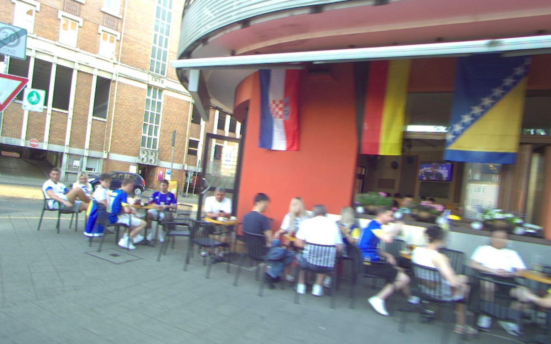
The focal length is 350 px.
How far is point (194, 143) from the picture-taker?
112 feet

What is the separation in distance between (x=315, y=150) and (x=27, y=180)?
23.9m

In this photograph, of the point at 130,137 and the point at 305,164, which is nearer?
the point at 305,164

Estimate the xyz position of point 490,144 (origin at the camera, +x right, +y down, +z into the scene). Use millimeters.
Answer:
(3015, -370, 5069)

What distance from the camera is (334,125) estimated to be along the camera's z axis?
6399 millimetres

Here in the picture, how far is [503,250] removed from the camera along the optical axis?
4.88 meters

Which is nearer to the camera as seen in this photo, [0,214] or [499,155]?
[499,155]

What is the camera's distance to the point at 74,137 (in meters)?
25.3

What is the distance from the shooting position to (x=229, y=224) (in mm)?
5934

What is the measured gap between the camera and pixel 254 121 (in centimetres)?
761

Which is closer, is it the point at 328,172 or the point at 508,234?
the point at 508,234

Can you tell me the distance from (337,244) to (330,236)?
0.22 metres

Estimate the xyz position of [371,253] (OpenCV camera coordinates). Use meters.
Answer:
(1.28, 1.05, 4.66)

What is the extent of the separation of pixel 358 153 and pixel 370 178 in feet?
33.1

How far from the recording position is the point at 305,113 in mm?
6668

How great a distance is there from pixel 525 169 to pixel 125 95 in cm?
2756

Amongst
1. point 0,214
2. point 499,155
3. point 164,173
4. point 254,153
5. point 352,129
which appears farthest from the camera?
point 164,173

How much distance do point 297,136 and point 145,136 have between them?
24861 millimetres

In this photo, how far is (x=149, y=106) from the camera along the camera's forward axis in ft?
95.1

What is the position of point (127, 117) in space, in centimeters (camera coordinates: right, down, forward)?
(-1169, -415, 2763)

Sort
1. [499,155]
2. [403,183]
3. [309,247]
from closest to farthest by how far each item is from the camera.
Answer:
[309,247] < [499,155] < [403,183]

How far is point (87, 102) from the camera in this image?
84.9 feet

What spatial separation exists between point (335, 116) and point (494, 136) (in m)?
2.46
